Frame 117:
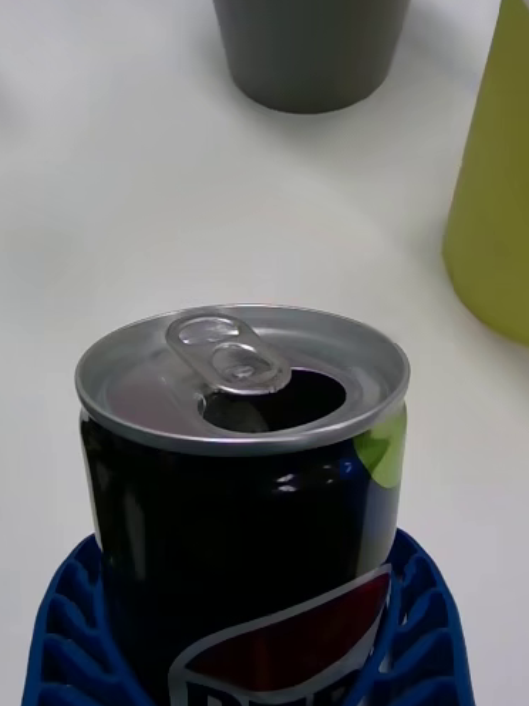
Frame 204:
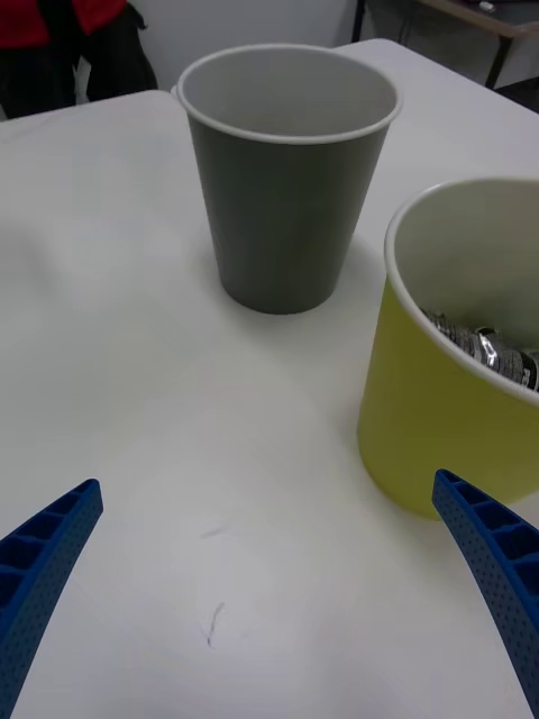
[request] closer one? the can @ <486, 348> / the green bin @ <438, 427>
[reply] the green bin
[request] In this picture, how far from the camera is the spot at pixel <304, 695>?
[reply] 12.2 inches
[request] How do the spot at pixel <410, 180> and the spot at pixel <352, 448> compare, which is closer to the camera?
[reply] the spot at pixel <352, 448>
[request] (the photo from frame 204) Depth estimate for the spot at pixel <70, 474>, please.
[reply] 15.7 inches
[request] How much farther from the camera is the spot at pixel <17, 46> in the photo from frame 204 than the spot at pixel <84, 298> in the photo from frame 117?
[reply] 20.3 inches
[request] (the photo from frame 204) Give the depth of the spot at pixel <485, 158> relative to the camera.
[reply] 29.9 inches
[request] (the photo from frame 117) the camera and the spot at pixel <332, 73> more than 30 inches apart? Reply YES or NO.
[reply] NO
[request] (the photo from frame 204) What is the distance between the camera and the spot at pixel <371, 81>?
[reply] 17.3 inches
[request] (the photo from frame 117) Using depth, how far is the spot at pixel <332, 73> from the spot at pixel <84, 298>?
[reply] 10.7 inches
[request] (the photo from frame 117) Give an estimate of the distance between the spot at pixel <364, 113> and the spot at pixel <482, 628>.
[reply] 16.0 inches
